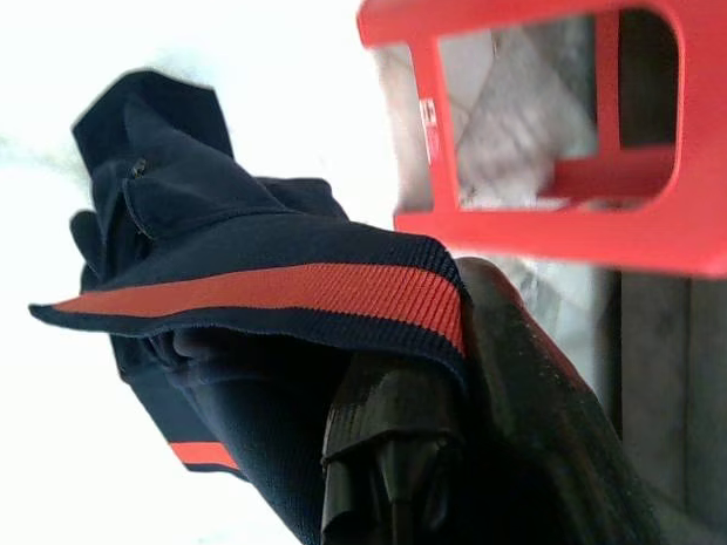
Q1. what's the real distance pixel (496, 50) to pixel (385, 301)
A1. 73.8 cm

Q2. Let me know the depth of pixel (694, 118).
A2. 35.3 cm

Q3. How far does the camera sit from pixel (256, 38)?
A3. 55.7 cm

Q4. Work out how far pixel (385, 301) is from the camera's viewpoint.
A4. 6.5 cm

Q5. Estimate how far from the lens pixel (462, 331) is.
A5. 6.3 cm

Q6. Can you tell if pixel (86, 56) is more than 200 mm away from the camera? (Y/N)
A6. Y

